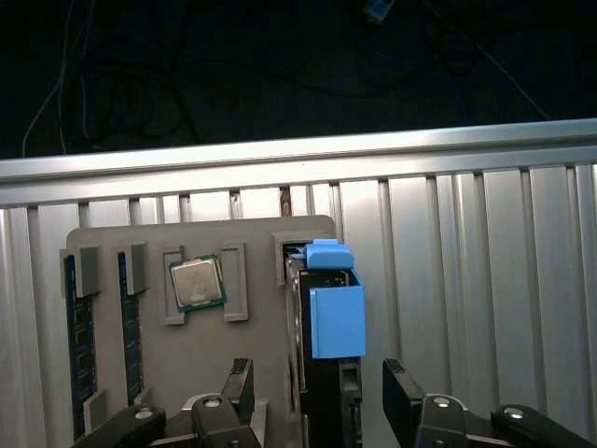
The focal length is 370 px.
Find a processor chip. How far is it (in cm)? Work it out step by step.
Location: (196, 277)
Endpoints: (192, 259), (202, 306)
Size in pixels = √((202 − 192)² + (306 − 259)²) = 48 px
True size ≈ 3.5 cm
Distance = focal length × true size ÷ size in pixels = 370 × 3.5 ÷ 48 = 27.0 cm
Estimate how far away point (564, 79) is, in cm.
118.1
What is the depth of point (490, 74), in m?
1.171
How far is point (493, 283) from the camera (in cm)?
30.2
